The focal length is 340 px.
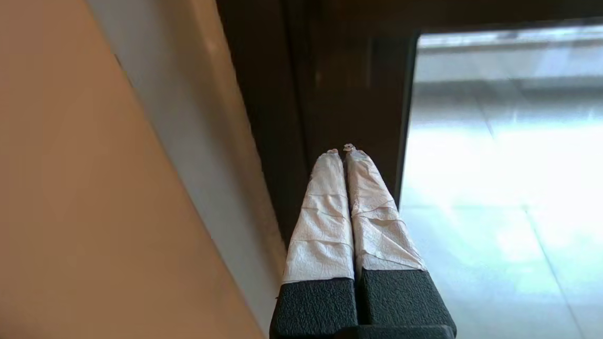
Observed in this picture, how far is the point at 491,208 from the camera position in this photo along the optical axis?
1.359 metres

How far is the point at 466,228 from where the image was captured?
1293 millimetres

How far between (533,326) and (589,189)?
67.3 cm

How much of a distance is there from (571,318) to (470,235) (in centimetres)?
38.7

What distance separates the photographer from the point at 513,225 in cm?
129.1

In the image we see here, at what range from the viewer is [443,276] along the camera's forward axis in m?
1.160

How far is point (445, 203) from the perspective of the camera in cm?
138.4

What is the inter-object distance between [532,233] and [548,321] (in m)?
0.349

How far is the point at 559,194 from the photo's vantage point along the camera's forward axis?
130.8cm

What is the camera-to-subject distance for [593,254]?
3.880 ft

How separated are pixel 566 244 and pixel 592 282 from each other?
0.493 feet

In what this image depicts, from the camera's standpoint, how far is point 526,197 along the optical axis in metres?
1.364

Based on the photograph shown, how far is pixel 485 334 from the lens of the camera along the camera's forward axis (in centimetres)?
102.1

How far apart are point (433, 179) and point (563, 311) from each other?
2.126 ft

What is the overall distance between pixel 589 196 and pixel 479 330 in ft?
2.608

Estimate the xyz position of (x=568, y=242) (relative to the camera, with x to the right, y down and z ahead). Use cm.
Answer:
(99.9, 27.4, 122.4)

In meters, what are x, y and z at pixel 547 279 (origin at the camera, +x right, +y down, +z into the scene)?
(0.850, 0.382, 1.128)

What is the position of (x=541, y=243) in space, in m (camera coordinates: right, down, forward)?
(0.899, 0.277, 1.231)
